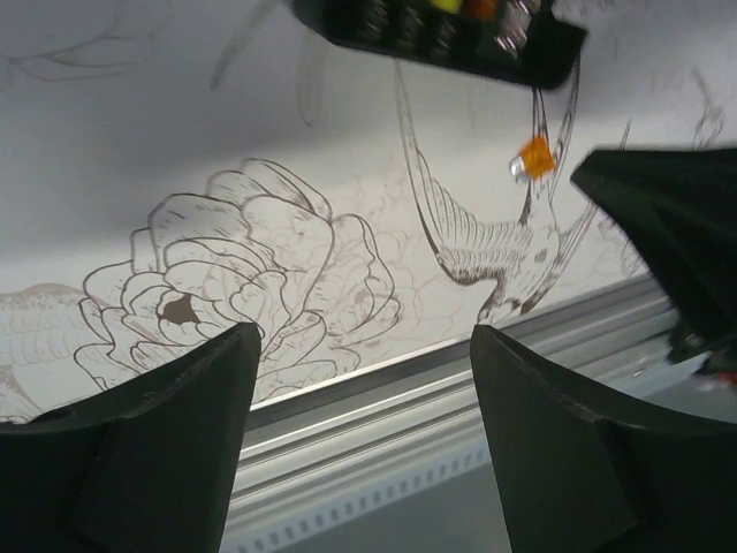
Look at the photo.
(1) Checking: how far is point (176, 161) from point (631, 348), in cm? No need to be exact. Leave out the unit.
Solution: 35
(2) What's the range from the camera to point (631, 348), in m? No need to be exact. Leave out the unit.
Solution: 0.35
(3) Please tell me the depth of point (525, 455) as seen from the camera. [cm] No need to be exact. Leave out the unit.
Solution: 10
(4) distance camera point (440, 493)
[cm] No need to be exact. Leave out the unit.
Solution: 37
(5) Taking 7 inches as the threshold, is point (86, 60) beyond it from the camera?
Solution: nope
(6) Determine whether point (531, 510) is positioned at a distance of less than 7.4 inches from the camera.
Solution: yep
